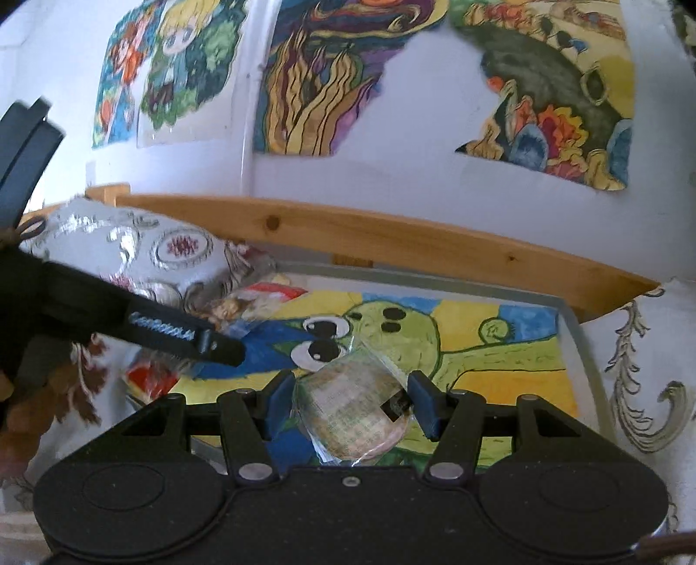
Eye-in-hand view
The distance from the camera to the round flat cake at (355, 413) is 5.0 inches.
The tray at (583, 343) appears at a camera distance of 9.4 inches.
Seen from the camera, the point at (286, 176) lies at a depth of 17.4 inches.
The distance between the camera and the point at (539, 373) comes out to 10.0 inches.
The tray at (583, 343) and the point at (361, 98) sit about 15.4 inches from each other.
